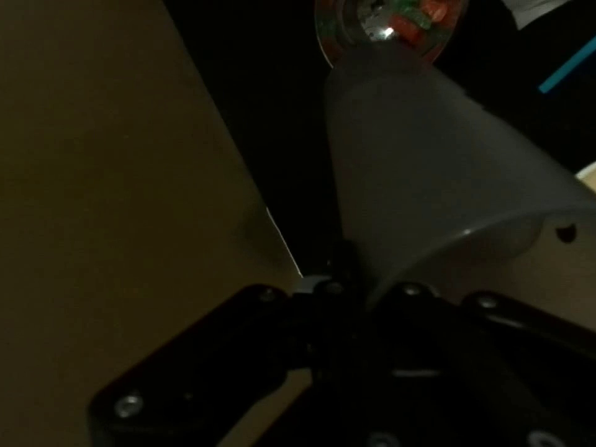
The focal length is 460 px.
Let me know the depth of point 582,51. (Unit: m) No need to be exact. -> 0.33 m
Please tell me the depth of point 89,287 as seen from the camera. (Unit: m) No need to be exact. -> 0.38 m
Tell me how far into the scene point 236,131 sits, measured from the camera. (Unit: m) No need to be exact. -> 0.55 m
How far is point 204,215 away from point 423,19, in m? No need to be exact. -> 0.28 m
